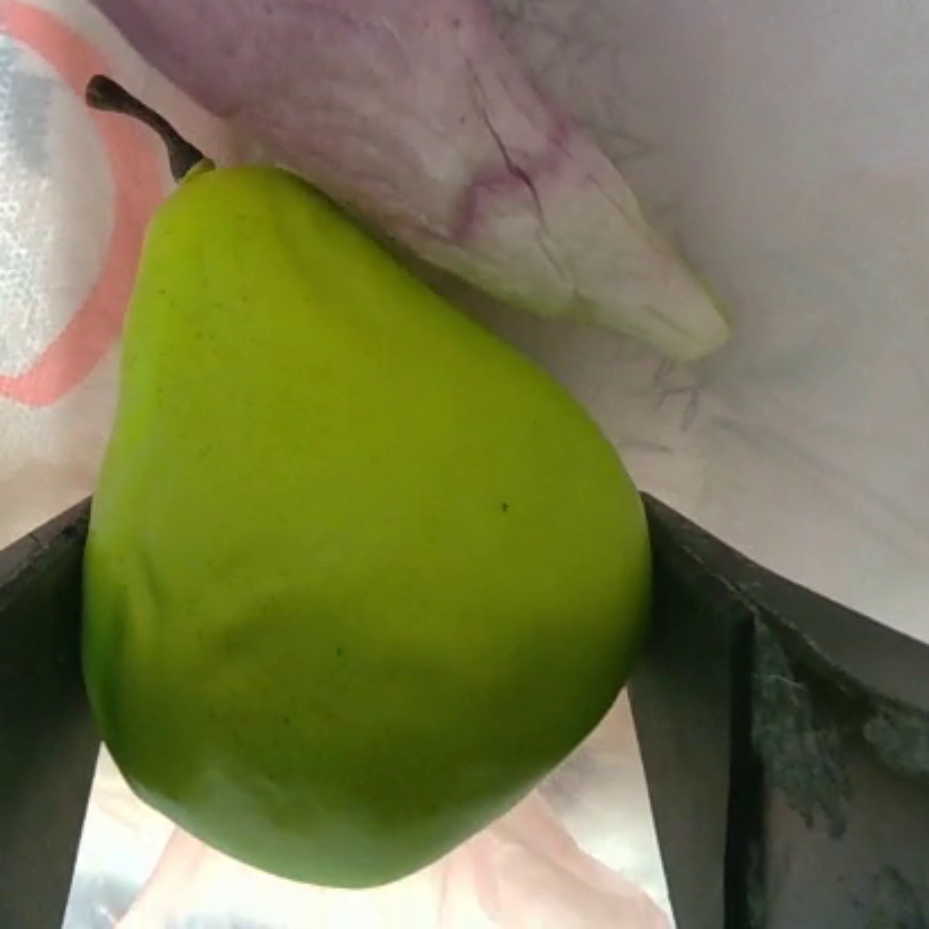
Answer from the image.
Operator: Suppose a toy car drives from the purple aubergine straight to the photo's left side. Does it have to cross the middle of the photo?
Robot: no
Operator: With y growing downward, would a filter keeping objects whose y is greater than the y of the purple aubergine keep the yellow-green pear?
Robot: yes
